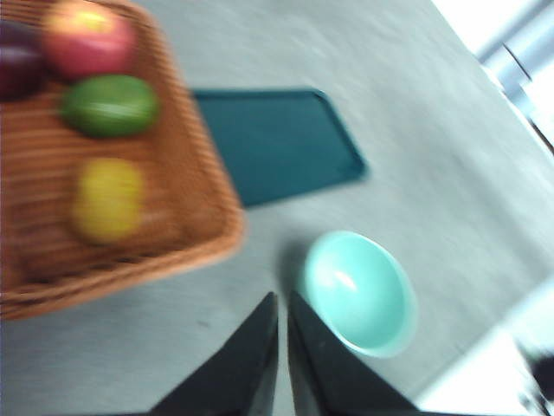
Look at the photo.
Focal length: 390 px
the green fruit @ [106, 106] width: 54 millimeters.
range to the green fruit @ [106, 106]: 339 millimeters.
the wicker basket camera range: 360 millimeters.
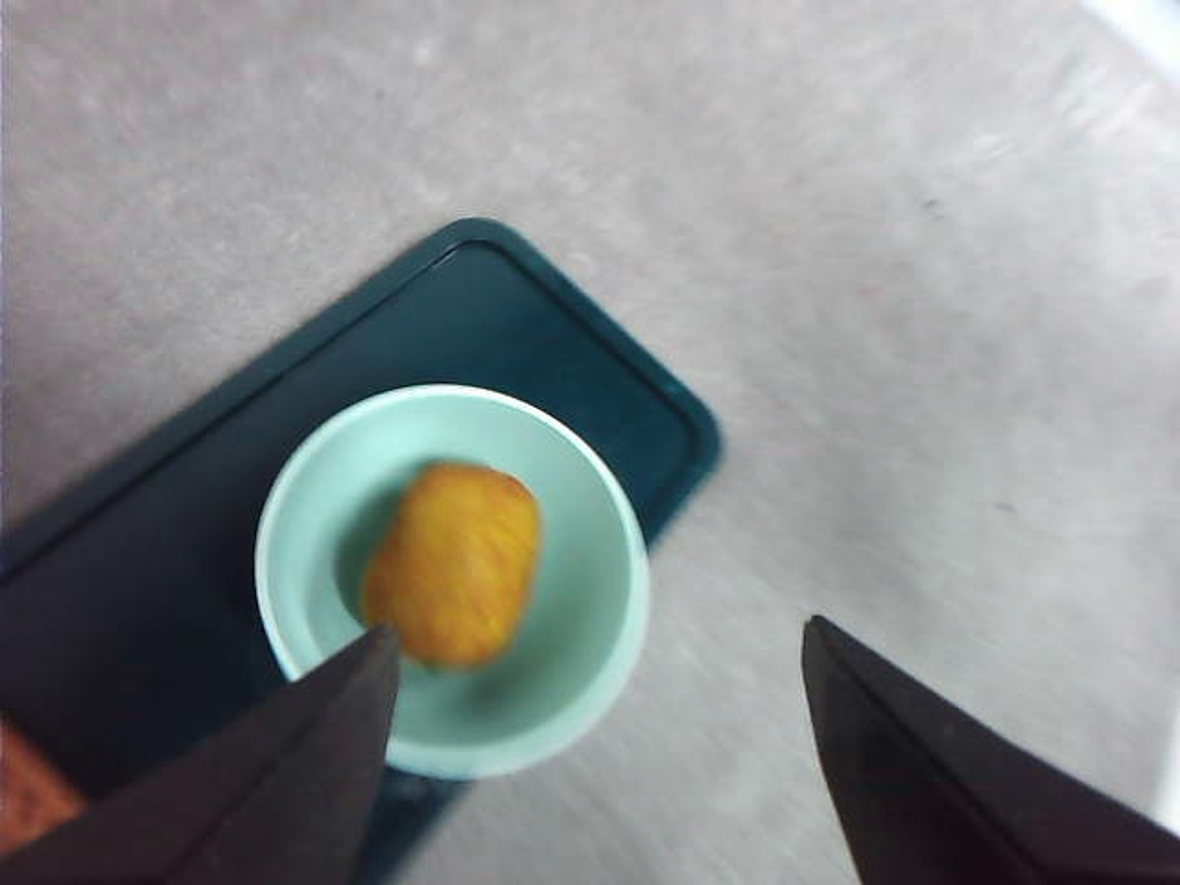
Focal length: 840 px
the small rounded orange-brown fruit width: 52 millimeters.
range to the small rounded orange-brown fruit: 275 millimeters.
